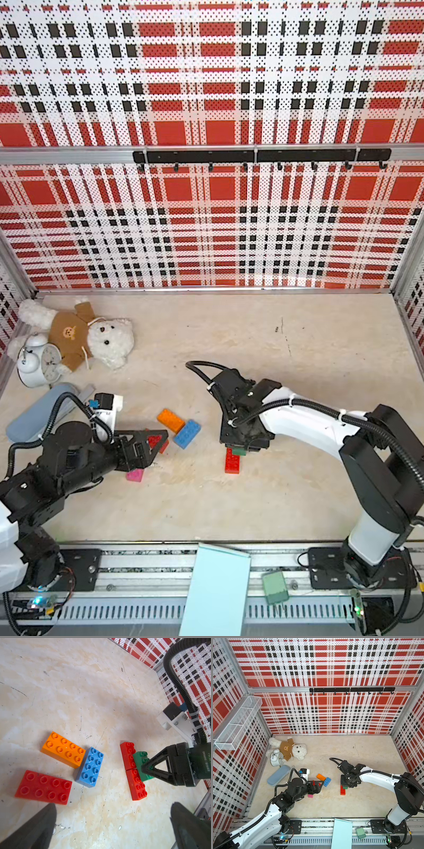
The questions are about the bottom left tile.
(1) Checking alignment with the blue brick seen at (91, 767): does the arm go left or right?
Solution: Left
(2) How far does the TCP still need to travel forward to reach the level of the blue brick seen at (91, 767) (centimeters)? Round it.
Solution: Around 10 cm
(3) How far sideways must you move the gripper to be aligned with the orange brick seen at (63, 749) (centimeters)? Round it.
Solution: 8 cm to the left
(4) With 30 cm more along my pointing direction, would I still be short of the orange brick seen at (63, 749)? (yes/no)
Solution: No
